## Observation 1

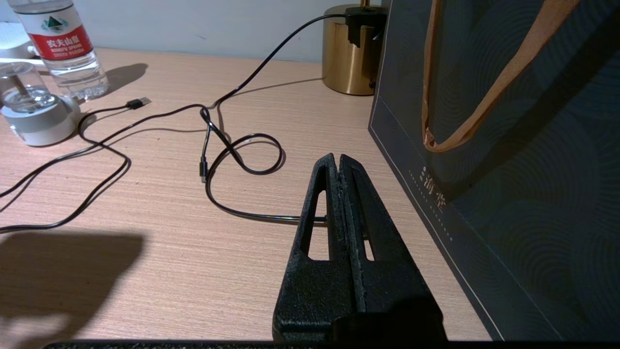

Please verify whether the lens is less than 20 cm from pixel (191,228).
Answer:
No
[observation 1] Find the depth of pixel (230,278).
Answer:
26.7 cm
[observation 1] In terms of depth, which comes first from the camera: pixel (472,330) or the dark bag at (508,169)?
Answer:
The dark bag at (508,169)
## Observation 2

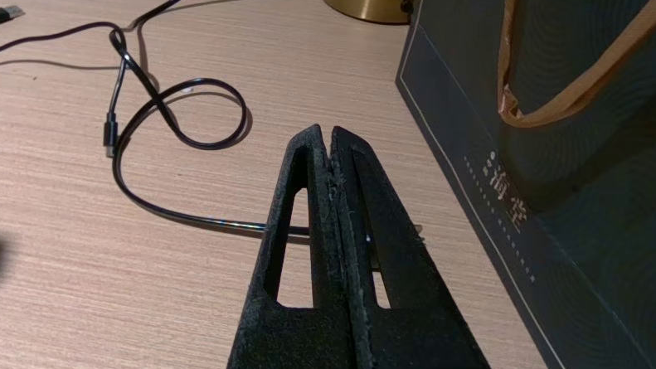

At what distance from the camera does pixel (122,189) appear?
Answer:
31.8 cm
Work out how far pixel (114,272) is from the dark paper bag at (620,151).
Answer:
24.3 cm
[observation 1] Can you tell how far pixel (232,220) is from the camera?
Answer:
31.2 cm
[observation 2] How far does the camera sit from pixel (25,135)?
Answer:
34.0 cm
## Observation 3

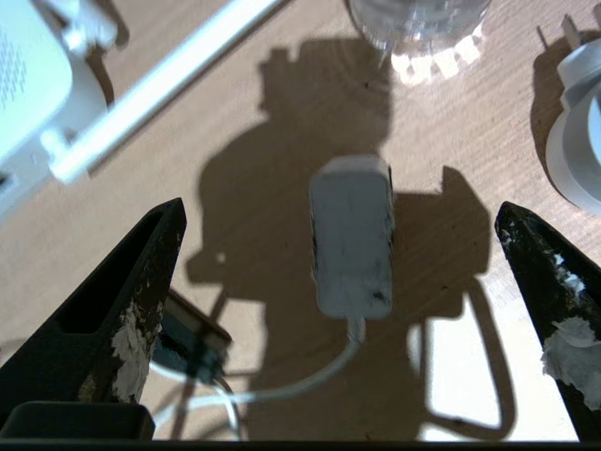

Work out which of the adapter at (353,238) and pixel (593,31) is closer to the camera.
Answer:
The adapter at (353,238)
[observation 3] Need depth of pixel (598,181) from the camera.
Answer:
14.2 cm
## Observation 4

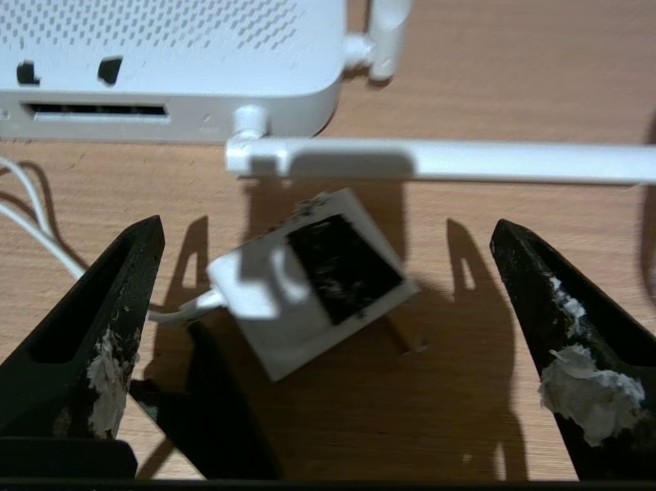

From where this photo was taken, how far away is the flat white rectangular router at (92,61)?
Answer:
14.8 cm
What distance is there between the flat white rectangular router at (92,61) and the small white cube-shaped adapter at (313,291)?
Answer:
11.0 cm
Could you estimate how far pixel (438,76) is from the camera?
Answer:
20.0 cm
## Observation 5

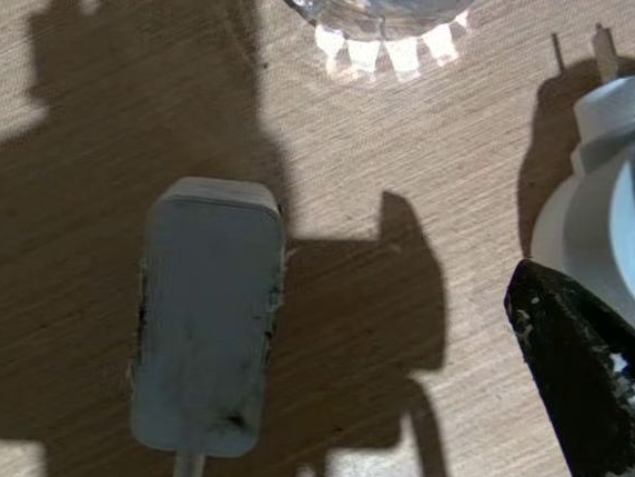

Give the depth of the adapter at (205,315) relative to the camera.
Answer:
14.4 cm
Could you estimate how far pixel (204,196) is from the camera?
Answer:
14.2 cm
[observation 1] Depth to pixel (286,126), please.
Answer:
43.6 cm
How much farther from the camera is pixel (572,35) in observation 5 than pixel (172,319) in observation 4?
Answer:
6.8 cm
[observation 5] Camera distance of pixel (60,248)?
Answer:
19.0 cm
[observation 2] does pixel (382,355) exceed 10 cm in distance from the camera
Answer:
No
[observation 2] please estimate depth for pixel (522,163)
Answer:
27.9 cm
